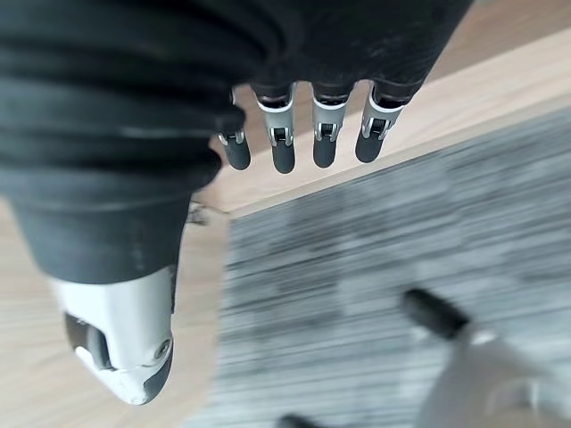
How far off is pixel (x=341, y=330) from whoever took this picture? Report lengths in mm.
581 millimetres
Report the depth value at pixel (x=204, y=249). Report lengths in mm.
593 millimetres
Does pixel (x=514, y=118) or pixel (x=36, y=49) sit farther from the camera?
Pixel (x=514, y=118)
